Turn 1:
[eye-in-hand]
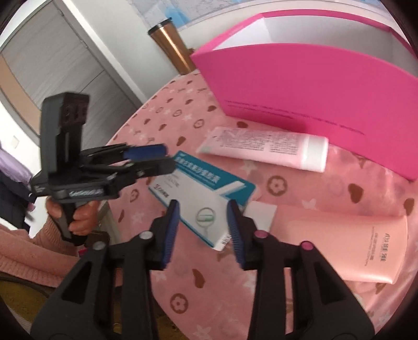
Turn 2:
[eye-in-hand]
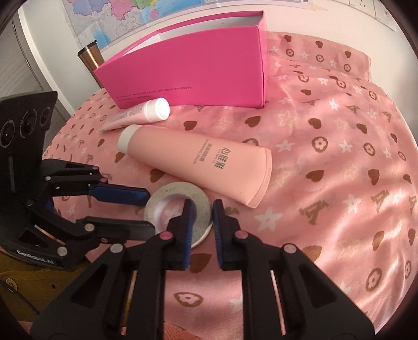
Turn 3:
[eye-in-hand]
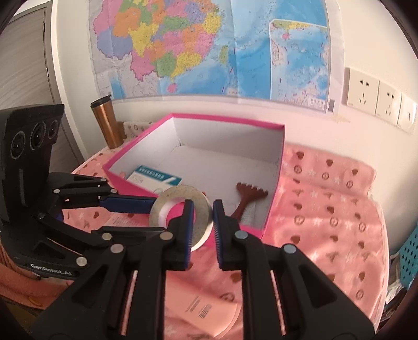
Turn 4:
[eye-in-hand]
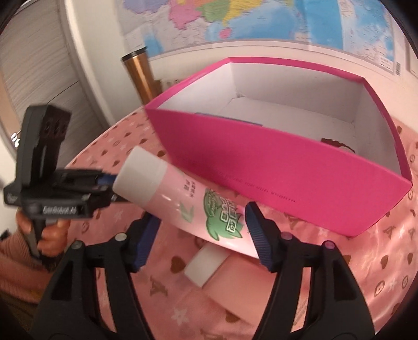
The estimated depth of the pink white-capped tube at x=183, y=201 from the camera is 0.097 m.
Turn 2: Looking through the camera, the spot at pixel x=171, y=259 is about 0.066 m away.
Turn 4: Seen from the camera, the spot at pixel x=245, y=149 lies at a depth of 0.129 m.
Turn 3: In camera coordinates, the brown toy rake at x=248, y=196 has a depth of 0.286 m.
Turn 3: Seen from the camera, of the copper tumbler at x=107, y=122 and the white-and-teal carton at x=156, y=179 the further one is the copper tumbler.
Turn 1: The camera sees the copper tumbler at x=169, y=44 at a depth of 0.370 m.
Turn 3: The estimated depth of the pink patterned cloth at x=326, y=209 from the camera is 0.242 m.
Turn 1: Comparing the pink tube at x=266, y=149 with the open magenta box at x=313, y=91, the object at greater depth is the pink tube.
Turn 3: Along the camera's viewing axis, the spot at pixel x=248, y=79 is 0.312 m out.
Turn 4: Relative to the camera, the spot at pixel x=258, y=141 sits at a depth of 0.115 m.
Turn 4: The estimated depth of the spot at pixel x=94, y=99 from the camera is 1.069 m.
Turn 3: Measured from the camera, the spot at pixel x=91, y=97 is 0.706 m away.
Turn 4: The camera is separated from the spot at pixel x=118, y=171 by 0.275 m.
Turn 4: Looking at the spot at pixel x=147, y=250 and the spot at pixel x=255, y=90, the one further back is the spot at pixel x=255, y=90.
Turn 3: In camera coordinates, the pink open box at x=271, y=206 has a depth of 0.162 m.
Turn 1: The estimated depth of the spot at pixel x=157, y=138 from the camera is 0.287 m.
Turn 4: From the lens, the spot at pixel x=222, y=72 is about 0.293 m away.
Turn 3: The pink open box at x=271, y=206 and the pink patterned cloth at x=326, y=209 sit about 0.194 m from each other.
